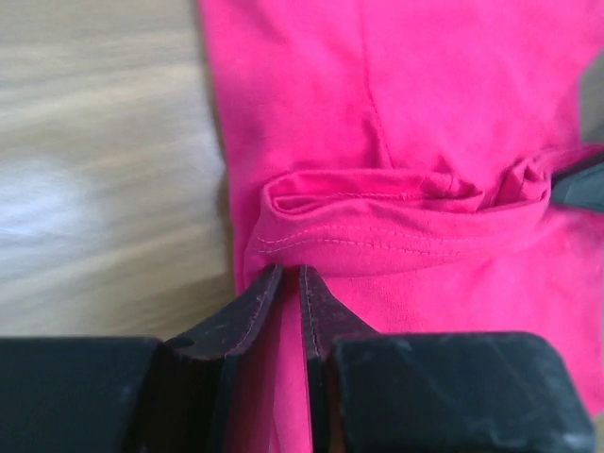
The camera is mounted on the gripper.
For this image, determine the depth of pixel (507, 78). It's about 7.5 in away.
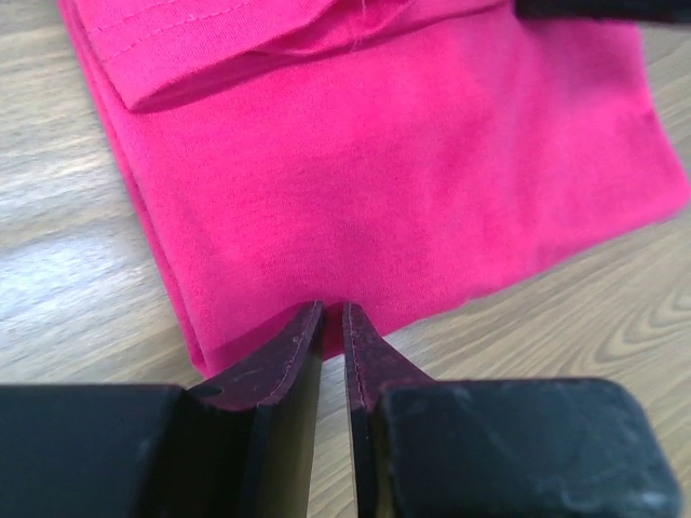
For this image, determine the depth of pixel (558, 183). It's about 7.1 in away.
